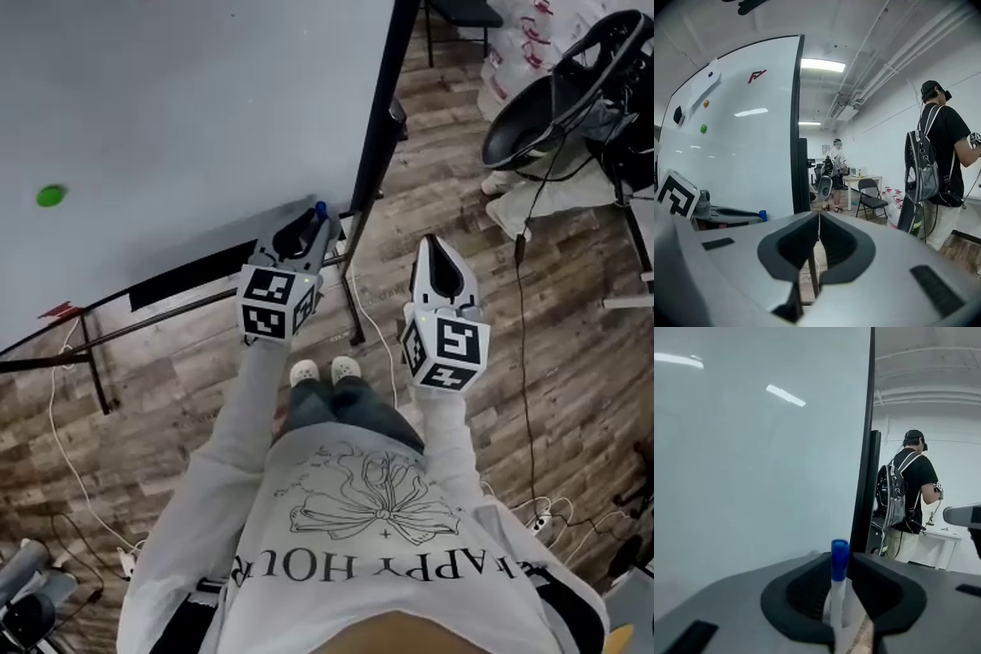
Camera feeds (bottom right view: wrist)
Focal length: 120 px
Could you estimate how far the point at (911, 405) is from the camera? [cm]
Roughly 170.5 centimetres.
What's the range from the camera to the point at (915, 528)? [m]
0.684 metres or so.
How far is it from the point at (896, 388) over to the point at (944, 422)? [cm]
Roughly 109.5 centimetres in a straight line.
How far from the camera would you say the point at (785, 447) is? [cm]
Around 10.1 centimetres.
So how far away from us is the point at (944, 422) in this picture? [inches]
It's about 50.6 inches away.
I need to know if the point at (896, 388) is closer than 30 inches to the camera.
No
